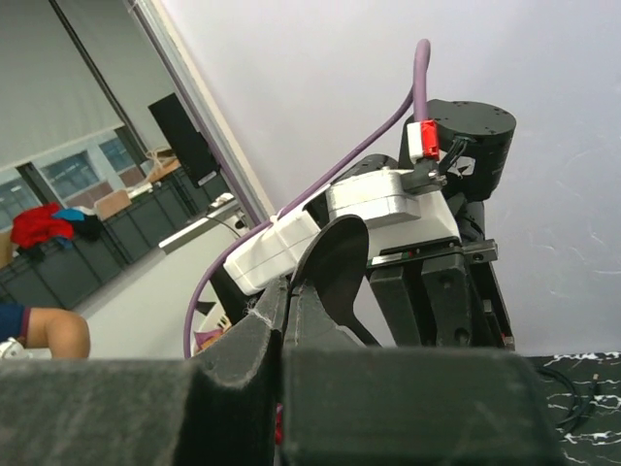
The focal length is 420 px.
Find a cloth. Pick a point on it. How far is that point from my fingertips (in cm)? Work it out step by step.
Where the fingertips would meet: at (290, 287), depth ~ 14.9 cm
Cloth: at (36, 227), depth ~ 189.0 cm
Ahead = object depth - fingertip depth = 189.0 - 14.9 = 174.1 cm
Right of the fingertips ~ -124.7 cm
Down from the fingertips ~ -6.1 cm
Distance = sqrt(ahead**2 + right**2 + down**2) = sqrt(174.1**2 + (-124.7)**2 + (-6.1)**2) = 214.2 cm
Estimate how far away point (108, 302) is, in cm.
206.1
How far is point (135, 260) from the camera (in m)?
2.231
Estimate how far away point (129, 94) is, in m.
2.828
